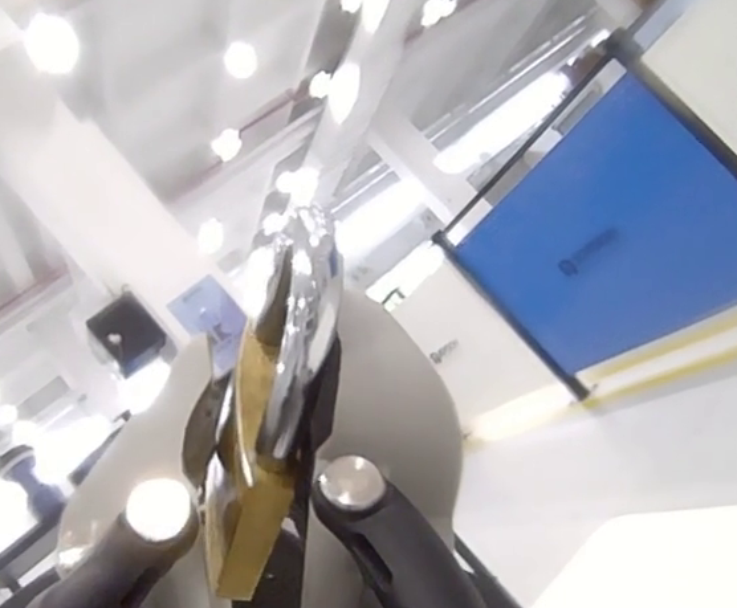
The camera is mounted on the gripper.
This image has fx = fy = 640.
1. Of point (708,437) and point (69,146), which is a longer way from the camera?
point (69,146)
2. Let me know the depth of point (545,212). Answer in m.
3.06 m
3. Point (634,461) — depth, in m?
2.52 m
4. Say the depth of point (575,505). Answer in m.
2.54 m
